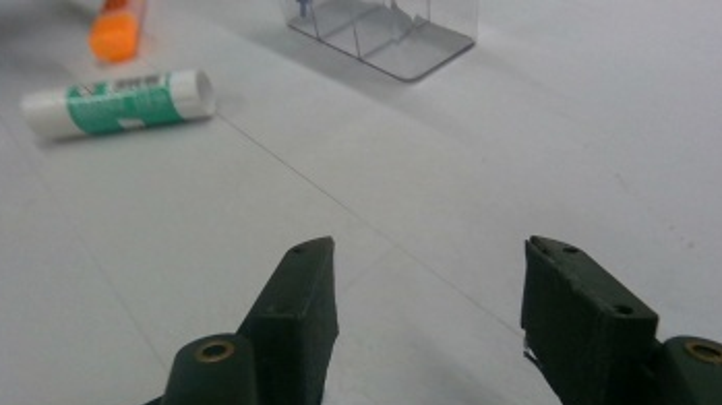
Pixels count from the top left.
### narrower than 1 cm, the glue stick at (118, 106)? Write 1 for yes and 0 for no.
0

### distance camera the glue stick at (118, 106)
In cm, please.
23.7

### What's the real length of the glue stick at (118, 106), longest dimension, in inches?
3.9

